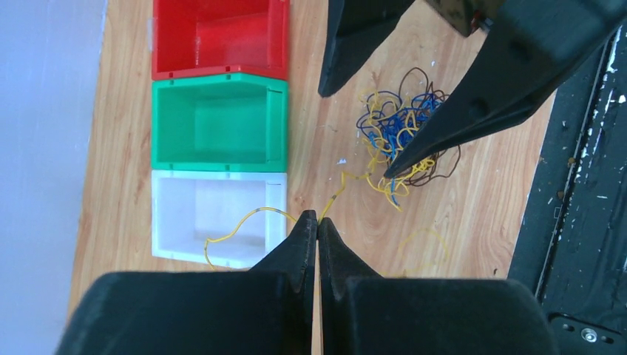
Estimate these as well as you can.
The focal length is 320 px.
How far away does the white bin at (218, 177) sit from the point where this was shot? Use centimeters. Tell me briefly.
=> It's roughly 40.4 cm from the lens.
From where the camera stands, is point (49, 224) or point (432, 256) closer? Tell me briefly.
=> Looks like point (432, 256).
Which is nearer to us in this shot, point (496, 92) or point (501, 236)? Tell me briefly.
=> The nearer one is point (496, 92).
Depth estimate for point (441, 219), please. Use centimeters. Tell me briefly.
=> That's 39.5 cm.
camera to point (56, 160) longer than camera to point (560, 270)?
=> yes
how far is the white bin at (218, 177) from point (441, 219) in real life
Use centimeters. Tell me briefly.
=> They're about 28.4 cm apart.
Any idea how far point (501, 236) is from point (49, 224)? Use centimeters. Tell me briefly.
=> Roughly 70.9 cm.
